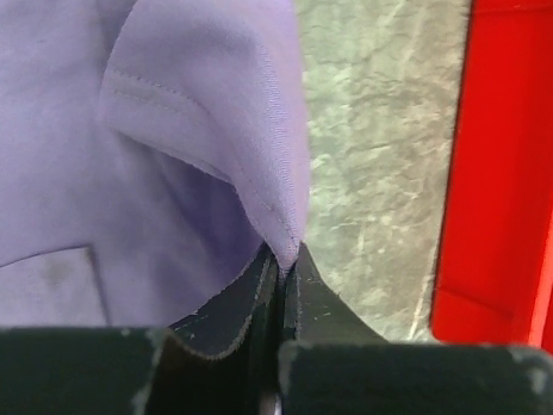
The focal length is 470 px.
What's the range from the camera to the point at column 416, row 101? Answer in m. 0.267m
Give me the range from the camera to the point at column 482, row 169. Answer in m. 0.277m
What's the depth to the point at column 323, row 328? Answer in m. 0.080m
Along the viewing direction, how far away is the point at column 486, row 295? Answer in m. 0.278m
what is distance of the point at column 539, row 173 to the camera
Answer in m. 0.242m
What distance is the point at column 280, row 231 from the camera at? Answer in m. 0.137m
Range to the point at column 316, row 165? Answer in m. 0.232m
